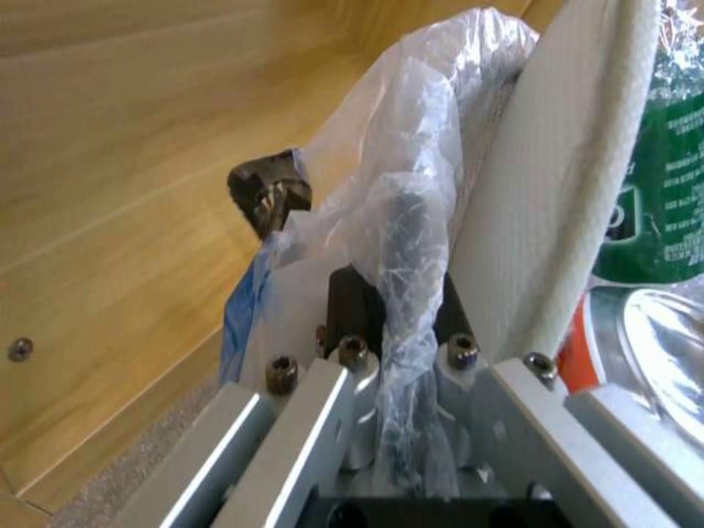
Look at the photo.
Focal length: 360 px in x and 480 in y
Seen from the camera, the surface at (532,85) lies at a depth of 5.4 inches.
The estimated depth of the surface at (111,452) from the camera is 11.9 inches.
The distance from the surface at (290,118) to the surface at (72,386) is 12.7 inches.
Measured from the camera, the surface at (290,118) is 18.4 inches away.
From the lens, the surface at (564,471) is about 2.6 inches away.
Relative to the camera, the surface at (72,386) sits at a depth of 10.3 inches.
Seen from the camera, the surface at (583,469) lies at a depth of 2.5 inches.
